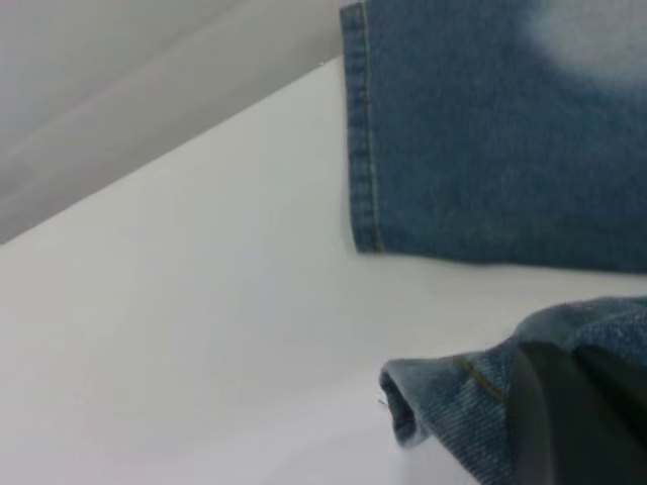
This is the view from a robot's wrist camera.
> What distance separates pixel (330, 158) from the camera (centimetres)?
39.4
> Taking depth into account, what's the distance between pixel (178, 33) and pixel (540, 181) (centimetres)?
27.4
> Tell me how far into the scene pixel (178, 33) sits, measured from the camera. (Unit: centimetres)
44.9
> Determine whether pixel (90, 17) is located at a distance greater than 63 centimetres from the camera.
nope
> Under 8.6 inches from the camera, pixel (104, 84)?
nope
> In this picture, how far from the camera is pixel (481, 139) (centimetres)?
36.6
